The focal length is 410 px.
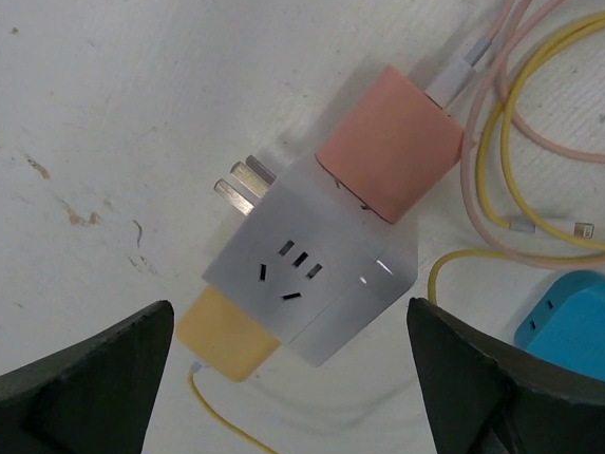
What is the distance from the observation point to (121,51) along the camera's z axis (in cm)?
19.4

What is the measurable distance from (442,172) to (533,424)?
93 mm

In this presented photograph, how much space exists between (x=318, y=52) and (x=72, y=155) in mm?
144

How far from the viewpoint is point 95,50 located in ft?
0.646

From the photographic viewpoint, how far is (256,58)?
0.179 meters

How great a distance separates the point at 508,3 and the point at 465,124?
4.4 centimetres

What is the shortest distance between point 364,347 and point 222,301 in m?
0.090

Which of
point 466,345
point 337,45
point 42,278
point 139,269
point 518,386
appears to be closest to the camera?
point 518,386

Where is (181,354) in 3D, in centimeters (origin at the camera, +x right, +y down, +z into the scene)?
(-7.6, 8.0, 25.7)

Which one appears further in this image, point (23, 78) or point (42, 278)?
point (42, 278)

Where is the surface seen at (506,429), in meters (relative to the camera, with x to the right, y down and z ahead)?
(0.038, 0.037, 0.074)

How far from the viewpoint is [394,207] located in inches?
5.83

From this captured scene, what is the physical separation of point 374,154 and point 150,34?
0.120 m

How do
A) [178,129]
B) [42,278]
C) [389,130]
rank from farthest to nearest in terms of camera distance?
[42,278] → [178,129] → [389,130]

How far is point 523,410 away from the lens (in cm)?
6.8

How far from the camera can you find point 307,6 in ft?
0.545

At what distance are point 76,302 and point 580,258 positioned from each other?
28.2cm

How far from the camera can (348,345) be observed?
0.728ft

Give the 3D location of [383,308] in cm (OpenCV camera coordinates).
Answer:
(2.8, 2.8, 14.1)

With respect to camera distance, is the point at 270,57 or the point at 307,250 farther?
the point at 270,57

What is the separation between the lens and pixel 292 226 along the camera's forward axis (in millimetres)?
139

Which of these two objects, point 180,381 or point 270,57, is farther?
point 180,381

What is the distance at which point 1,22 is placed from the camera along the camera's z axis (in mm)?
205
